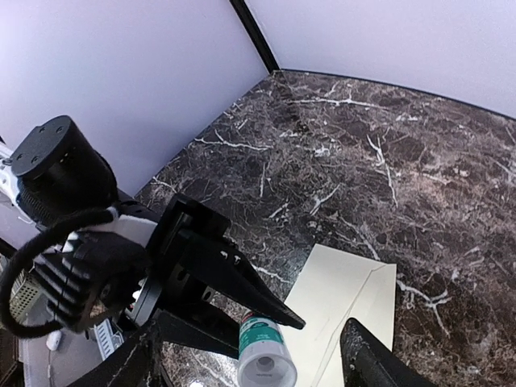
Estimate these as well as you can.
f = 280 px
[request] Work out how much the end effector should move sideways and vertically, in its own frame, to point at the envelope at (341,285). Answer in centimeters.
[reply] The gripper should go 11.7 centimeters right and 16.3 centimeters down.
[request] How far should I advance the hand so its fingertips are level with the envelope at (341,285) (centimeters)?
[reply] Estimated 18.7 centimeters.
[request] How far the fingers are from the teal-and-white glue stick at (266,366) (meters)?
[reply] My estimate: 0.019 meters.
